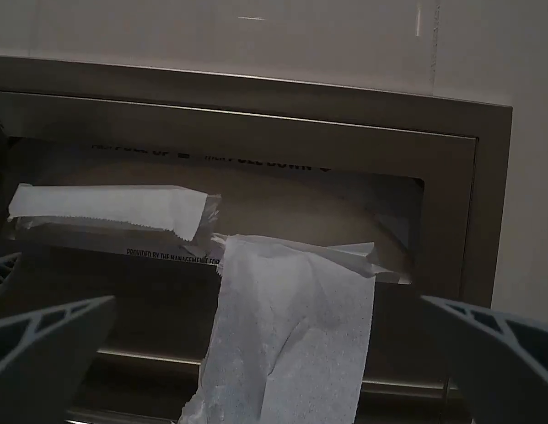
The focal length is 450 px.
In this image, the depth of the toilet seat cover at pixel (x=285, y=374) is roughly 9.9 in.
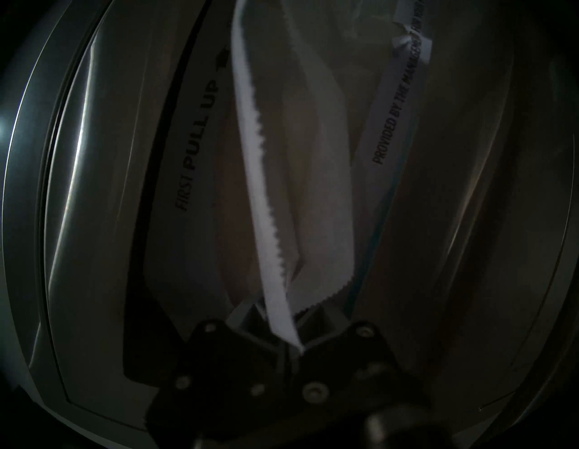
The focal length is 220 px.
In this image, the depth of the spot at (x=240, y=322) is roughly 3.0 in.
